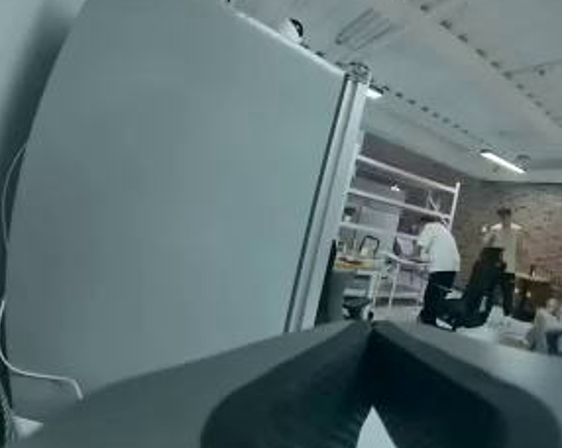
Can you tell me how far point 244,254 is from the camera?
0.629 m

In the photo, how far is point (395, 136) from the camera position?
14.390ft

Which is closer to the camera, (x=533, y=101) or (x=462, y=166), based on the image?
(x=533, y=101)

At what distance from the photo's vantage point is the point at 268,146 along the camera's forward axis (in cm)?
60.3

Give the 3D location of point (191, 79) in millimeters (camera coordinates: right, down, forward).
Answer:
(-175, -256, 517)

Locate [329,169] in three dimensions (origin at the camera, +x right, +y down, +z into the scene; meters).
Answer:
(0.106, -0.121, 0.657)

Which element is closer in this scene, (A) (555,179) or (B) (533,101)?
(B) (533,101)

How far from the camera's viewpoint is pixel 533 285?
3.855m

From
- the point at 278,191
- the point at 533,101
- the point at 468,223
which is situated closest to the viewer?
the point at 278,191

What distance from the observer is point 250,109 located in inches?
22.51

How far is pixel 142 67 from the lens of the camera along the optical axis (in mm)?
481

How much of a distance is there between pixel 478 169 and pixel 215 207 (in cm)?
581.7

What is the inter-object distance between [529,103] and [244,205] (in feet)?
13.084

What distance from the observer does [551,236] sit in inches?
143.73

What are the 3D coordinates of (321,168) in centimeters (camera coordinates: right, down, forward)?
(8.8, -12.7, 66.3)

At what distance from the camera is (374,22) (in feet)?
8.121

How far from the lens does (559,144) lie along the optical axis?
3.044 meters

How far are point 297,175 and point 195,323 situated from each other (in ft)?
1.210

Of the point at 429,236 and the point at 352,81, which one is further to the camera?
the point at 429,236

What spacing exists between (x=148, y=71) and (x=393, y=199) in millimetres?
4369

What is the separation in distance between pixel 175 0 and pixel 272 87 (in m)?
0.251

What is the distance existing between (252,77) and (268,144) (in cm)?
13.9

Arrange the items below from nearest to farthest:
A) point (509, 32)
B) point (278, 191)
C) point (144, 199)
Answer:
point (144, 199)
point (278, 191)
point (509, 32)
